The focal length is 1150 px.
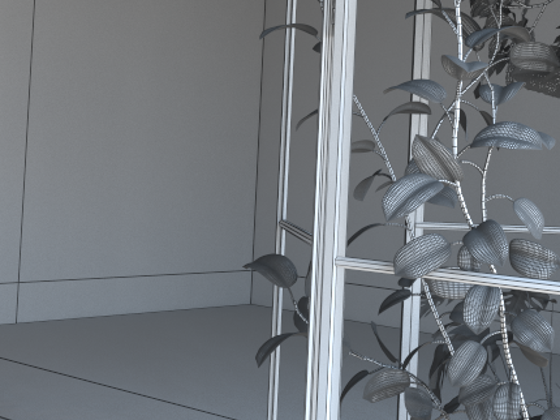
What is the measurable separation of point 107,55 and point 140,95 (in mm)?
476

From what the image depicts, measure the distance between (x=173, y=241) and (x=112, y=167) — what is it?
945mm

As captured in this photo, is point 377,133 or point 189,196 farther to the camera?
point 189,196

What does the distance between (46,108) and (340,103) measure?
7117 millimetres

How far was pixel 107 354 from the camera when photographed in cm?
789

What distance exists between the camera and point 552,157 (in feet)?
28.4

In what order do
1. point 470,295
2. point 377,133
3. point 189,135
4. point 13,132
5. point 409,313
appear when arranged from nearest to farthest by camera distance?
1. point 470,295
2. point 377,133
3. point 409,313
4. point 13,132
5. point 189,135

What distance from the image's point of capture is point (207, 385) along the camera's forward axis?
6.95m

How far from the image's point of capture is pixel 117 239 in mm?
9771

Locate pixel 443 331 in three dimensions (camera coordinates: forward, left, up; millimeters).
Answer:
(2701, -380, -282)

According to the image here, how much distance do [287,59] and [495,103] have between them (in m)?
1.12

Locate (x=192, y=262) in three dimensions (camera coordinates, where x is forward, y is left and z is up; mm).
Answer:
(10383, 778, -462)

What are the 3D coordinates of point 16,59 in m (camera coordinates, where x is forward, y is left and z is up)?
(8.96, 2.04, 1.17)

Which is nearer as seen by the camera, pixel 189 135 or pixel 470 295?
pixel 470 295

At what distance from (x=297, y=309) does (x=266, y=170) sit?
7.96 meters

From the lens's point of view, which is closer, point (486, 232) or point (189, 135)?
point (486, 232)

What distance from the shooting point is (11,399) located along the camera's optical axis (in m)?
6.35

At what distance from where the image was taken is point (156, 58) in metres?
9.94

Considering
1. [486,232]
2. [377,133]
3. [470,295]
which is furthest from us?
[377,133]

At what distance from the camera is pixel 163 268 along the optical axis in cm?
1015

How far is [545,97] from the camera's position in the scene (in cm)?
870

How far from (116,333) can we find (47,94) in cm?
196

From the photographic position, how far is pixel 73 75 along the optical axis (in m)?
9.34
